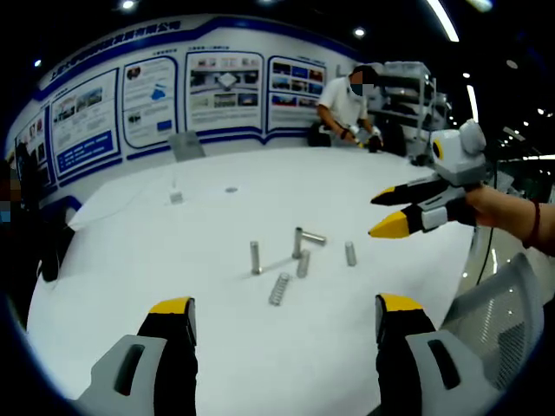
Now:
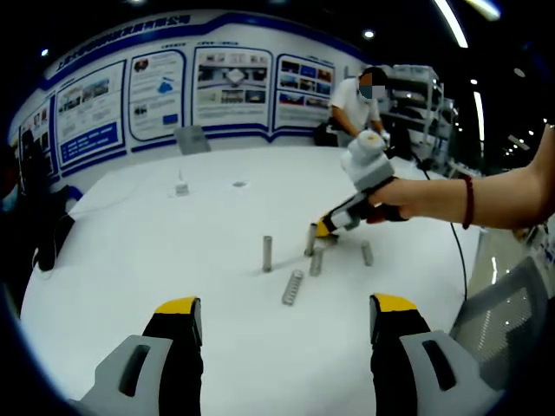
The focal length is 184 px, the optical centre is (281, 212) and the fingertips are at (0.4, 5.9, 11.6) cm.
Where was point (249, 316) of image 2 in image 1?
[239, 317]
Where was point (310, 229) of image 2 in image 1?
[296, 233]
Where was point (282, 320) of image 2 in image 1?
[270, 320]
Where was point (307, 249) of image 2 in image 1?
[294, 252]
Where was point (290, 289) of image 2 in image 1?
[277, 291]
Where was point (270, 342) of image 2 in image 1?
[259, 340]
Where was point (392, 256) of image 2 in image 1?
[376, 256]
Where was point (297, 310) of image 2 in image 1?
[284, 310]
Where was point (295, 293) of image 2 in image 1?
[282, 294]
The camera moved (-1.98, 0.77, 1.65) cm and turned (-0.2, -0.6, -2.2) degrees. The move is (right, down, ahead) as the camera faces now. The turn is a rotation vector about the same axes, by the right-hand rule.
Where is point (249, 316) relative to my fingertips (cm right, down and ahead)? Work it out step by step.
Match in image 1: (239, 317)
Lens distortion: too large to triangulate
Estimated depth ≈ 19.2 cm
Right of the camera ≈ -3.9 cm
Down from the camera ≈ 12.5 cm
From the fingertips = (right, down, depth) - fingertips = (-3.9, 12.5, 19.2) - (0.4, 5.9, 11.6) = (-4.3, 6.6, 7.6) cm
Between the fingers? no
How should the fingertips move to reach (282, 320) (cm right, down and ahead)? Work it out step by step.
Match in image 1: (270, 320)
Lens distortion: too large to triangulate
Estimated depth ≈ 19.1 cm
Right of the camera ≈ 0.0 cm
Down from the camera ≈ 12.8 cm
From the fingertips = (right, down, depth) - fingertips = (0.0, 12.8, 19.1) - (0.4, 5.9, 11.6) = (-0.4, 6.9, 7.5) cm
Between the fingers? no
